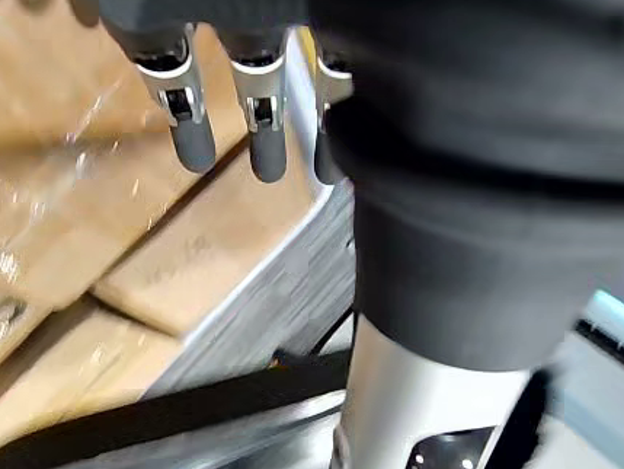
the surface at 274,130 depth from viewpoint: 18.2 centimeters
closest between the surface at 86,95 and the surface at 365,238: the surface at 365,238
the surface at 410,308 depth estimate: 7.1 centimeters
